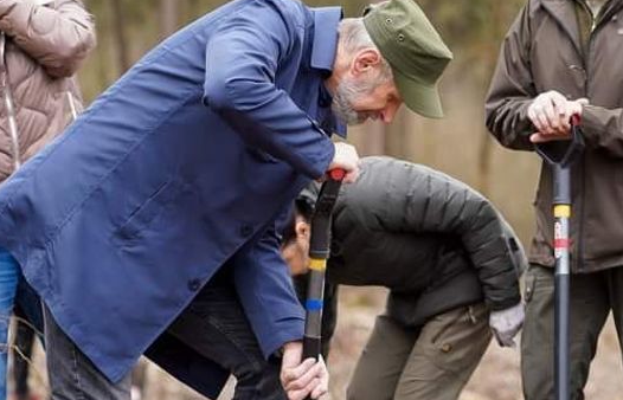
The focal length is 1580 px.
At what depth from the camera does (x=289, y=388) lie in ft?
14.8

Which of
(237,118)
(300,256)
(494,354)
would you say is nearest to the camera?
(237,118)

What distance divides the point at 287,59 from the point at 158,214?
1.83 ft

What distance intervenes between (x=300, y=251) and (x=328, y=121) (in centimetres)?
90

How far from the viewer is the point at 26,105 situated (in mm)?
5541

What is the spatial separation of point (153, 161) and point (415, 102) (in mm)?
751

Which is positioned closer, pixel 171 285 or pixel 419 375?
pixel 171 285

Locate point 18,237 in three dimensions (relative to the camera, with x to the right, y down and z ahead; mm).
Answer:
(-799, 102, 4353)

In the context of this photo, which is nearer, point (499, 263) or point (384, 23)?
point (384, 23)

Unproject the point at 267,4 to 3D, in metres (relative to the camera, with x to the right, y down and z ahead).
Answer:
(-0.12, -0.54, 4.38)

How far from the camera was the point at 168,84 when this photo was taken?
4365mm

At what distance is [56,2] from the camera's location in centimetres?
560

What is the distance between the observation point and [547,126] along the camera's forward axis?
5.19 metres

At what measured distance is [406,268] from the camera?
5662 millimetres

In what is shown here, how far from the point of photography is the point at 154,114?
435cm

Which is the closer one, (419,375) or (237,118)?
(237,118)

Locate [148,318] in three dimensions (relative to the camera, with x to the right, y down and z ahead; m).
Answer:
(-0.44, 0.33, 4.34)

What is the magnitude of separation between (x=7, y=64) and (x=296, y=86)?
57.3 inches

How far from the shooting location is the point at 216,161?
4.36 metres

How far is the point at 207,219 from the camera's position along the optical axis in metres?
4.39

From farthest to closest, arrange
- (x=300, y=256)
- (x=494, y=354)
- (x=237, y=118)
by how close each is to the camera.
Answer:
(x=494, y=354)
(x=300, y=256)
(x=237, y=118)

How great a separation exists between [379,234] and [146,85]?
1407 millimetres

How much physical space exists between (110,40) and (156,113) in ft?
75.4
